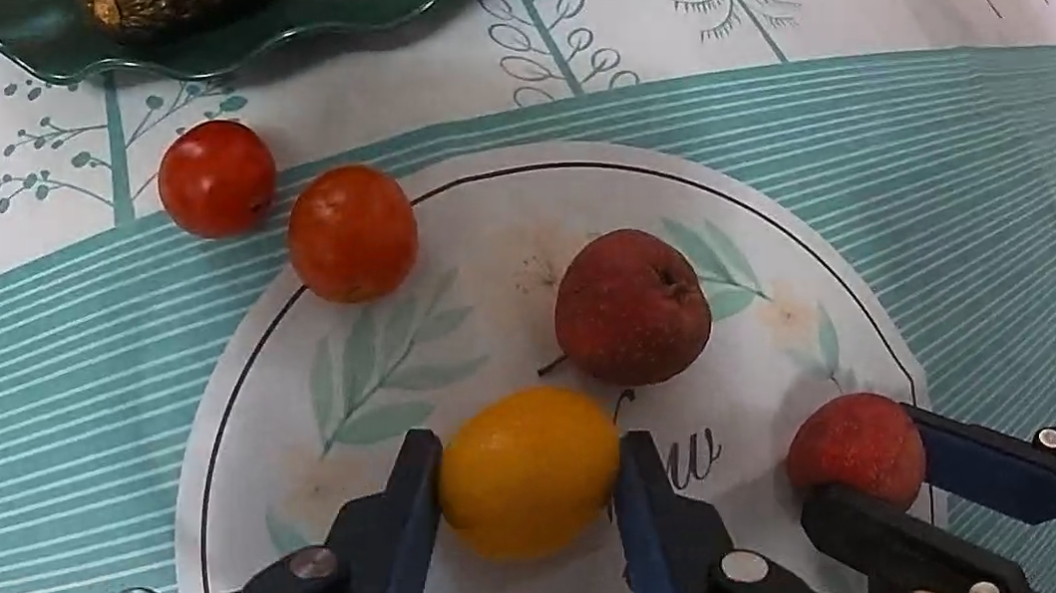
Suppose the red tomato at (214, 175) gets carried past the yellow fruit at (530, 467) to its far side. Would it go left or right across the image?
Right
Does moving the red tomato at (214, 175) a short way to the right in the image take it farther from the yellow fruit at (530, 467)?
No
